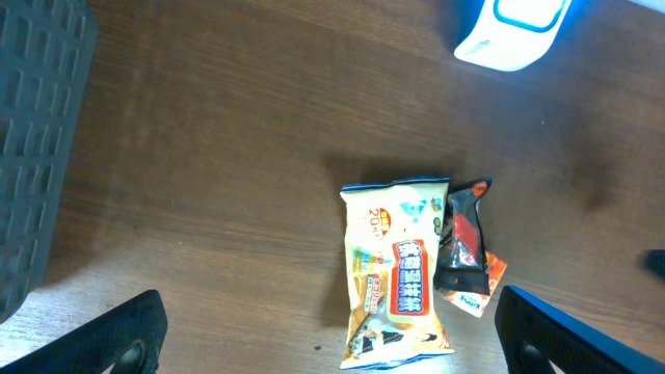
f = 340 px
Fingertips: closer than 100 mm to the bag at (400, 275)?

nope

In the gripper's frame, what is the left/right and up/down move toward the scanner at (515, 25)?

right: 188 mm; up: 71 mm

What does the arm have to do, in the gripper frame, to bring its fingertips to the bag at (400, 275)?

right: 75 mm; down: 182 mm; forward: 226 mm

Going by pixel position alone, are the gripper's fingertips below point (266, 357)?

nope

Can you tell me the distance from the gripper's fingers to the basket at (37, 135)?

339 mm

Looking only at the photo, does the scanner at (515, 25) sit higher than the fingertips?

yep

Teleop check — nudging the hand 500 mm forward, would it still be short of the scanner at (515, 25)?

nope

